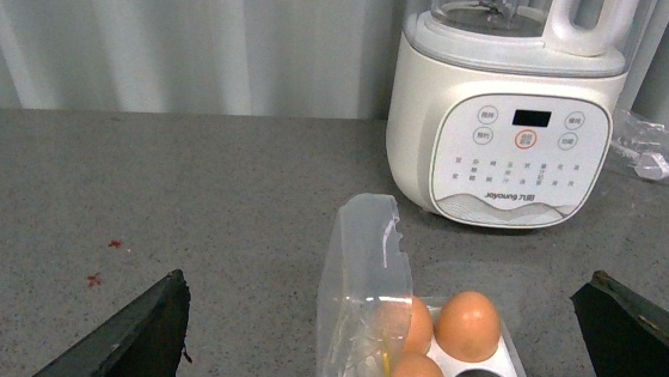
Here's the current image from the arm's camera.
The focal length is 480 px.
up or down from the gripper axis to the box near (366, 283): down
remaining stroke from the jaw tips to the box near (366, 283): 0.087m
